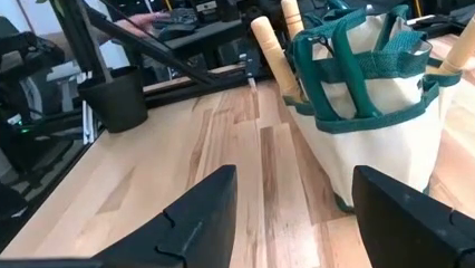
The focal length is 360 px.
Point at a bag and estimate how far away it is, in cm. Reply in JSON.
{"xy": [369, 116], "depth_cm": 27.5}
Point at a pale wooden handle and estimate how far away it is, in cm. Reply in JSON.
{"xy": [290, 8], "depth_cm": 39.1}
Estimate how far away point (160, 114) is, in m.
0.675
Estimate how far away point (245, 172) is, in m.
0.430
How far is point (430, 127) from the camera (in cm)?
28.8
